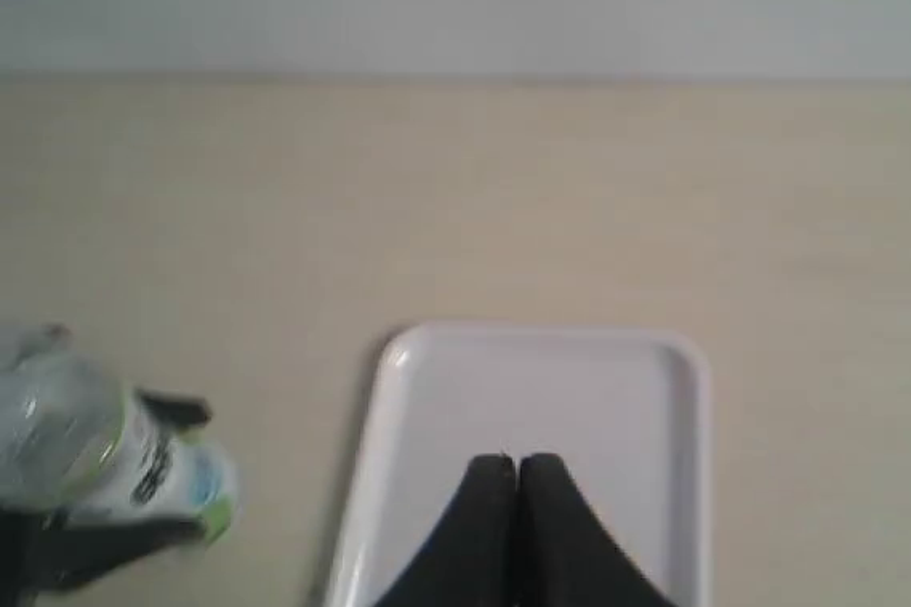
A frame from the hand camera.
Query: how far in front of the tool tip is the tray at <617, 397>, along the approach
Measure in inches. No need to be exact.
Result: 12
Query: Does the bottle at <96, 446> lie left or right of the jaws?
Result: left
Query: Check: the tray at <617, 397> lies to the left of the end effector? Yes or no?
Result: No.
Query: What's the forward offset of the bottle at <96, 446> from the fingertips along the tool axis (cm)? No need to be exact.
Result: 20
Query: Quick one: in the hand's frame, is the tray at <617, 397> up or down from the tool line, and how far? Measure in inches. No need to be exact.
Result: down: 5
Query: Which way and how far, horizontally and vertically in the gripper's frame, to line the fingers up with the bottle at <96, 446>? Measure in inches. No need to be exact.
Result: left: 7 / down: 4
